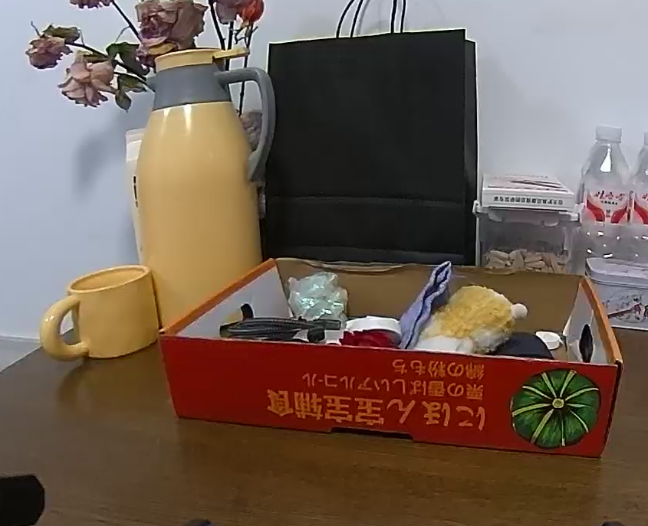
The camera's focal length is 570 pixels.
Question: Which one is deeper in the image, the spot at pixel [329, 384] or the spot at pixel [470, 224]?
Answer: spot at pixel [470, 224]

Question: I need to know which of the spot at pixel [198, 322] and the spot at pixel [522, 465] is farther from the camera.
Answer: spot at pixel [198, 322]

Question: From the camera's viewpoint, is the spot at pixel [467, 478] closer in than the spot at pixel [19, 268]? Return a boolean.
Answer: True

Question: Can you measure the spot at pixel [522, 465] to the spot at pixel [37, 148]? (in cm) Leave out the unit.
Answer: 103.5

Question: The spot at pixel [467, 478] is how far from the spot at pixel [470, 224]? (in cm) Leave out the unit.
Answer: 37.1

Question: What's the camera's distance to the spot at pixel [37, 148]? (in cm) Leave out the unit.
Answer: 100.9

Question: how far is the spot at pixel [198, 322] from the spot at pixel [329, 384] in real life
(in cm) Leave out the unit.
Answer: 14.1

